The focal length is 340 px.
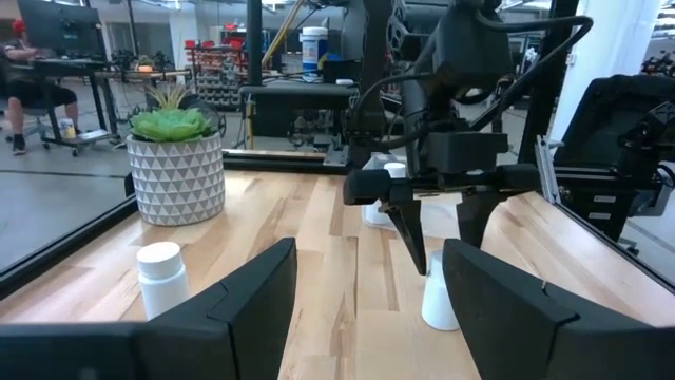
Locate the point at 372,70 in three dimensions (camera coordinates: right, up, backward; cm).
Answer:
(5.9, 22.7, -62.8)

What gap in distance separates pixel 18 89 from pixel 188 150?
407.2cm

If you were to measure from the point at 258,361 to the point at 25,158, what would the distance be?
466.1cm

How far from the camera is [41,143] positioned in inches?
143.32

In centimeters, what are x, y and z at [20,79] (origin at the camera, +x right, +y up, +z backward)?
(-304.3, 108.1, -321.9)

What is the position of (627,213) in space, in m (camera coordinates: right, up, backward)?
(0.686, -0.049, -0.809)

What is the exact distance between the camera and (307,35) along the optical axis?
1.50m

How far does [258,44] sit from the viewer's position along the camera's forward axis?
3.704 feet

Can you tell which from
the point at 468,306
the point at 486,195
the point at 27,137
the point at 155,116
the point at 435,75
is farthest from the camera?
the point at 27,137

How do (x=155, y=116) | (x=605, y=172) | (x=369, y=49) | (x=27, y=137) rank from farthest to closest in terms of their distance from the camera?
(x=27, y=137) > (x=605, y=172) > (x=369, y=49) > (x=155, y=116)

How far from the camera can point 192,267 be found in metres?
0.44

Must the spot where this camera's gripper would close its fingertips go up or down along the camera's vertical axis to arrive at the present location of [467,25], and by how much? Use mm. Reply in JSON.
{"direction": "up", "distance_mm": 150}

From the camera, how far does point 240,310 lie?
62mm

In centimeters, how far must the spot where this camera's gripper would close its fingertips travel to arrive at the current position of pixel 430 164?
20.6

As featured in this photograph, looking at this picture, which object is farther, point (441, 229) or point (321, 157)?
point (321, 157)

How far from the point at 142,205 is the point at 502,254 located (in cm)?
54.4

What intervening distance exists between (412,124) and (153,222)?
427mm

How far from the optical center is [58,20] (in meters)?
3.25

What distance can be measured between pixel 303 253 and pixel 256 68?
2.910 ft

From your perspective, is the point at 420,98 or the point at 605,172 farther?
the point at 605,172

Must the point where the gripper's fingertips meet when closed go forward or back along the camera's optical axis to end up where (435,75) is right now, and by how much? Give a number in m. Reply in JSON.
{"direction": "forward", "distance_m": 0.169}

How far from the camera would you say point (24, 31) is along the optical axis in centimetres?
312.9

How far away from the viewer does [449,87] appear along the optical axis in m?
0.28

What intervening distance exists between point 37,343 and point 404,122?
1.125 ft

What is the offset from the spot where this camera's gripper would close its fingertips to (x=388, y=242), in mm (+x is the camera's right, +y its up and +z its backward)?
(62, -54, -403)

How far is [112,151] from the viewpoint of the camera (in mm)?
3777

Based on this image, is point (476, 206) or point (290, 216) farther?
point (290, 216)
